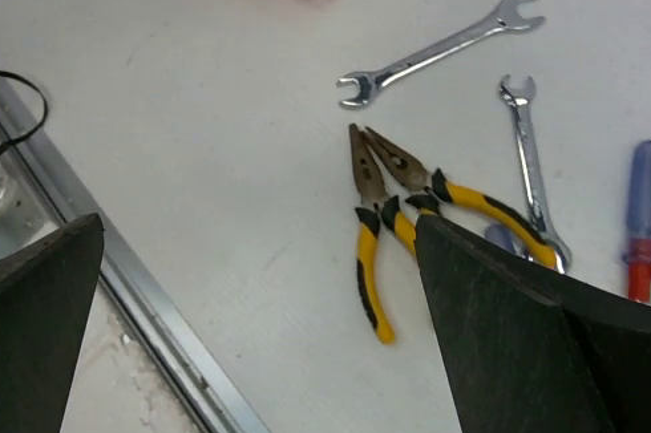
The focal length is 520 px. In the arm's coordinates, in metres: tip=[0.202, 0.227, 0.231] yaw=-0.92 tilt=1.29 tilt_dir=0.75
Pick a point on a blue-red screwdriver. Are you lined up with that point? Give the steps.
Blue-red screwdriver: pixel (638, 209)
Going straight down, the gripper lands at: (379, 319)
Error right in the picture ≈ 0.166 m
Error up in the picture ≈ 0.057 m
Picture right, in the arm's axes = (cos(yaw), sin(yaw)) = (cos(-0.92), sin(-0.92)) = (0.606, -0.796)
Picture up, in the arm's axes = (-sin(yaw), cos(yaw)) = (0.796, 0.606)
Move = error right · picture right + error up · picture up = 0.166 · (0.606, -0.796) + 0.057 · (0.796, 0.606) = (0.146, -0.098) m
Goal = tip + move = (0.202, 0.227) + (0.146, -0.098) = (0.348, 0.129) m
Distance to move = √(0.146² + (-0.098)²) = 0.176 m
Lined up (within 0.02 m)? 0.176 ≥ 0.02, so no
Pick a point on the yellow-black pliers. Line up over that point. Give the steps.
Yellow-black pliers: pixel (391, 222)
Going straight down, the gripper lands at: (379, 319)
Error right in the picture ≈ 0.015 m
Error up in the picture ≈ 0.065 m
Picture right, in the arm's axes = (cos(yaw), sin(yaw)) = (cos(-0.92), sin(-0.92)) = (0.606, -0.796)
Picture up, in the arm's axes = (-sin(yaw), cos(yaw)) = (0.796, 0.606)
Move = error right · picture right + error up · picture up = 0.015 · (0.606, -0.796) + 0.065 · (0.796, 0.606) = (0.061, 0.027) m
Goal = tip + move = (0.202, 0.227) + (0.061, 0.027) = (0.263, 0.254) m
Distance to move = √(0.061² + 0.027²) = 0.067 m
Lined up already (within 0.02 m)? 0.067 ≥ 0.02, so no
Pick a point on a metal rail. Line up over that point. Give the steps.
Metal rail: pixel (140, 298)
Going straight down, the gripper lands at: (379, 319)
Error right in the picture ≈ -0.198 m
Error up in the picture ≈ 0.029 m
Picture right, in the arm's axes = (cos(yaw), sin(yaw)) = (cos(-0.92), sin(-0.92)) = (0.606, -0.796)
Picture up, in the arm's axes = (-sin(yaw), cos(yaw)) = (0.796, 0.606)
Move = error right · picture right + error up · picture up = -0.198 · (0.606, -0.796) + 0.029 · (0.796, 0.606) = (-0.097, 0.175) m
Goal = tip + move = (0.202, 0.227) + (-0.097, 0.175) = (0.105, 0.402) m
Distance to move = √((-0.097)² + 0.175²) = 0.200 m
Lined up already (within 0.02 m)? 0.200 ≥ 0.02, so no
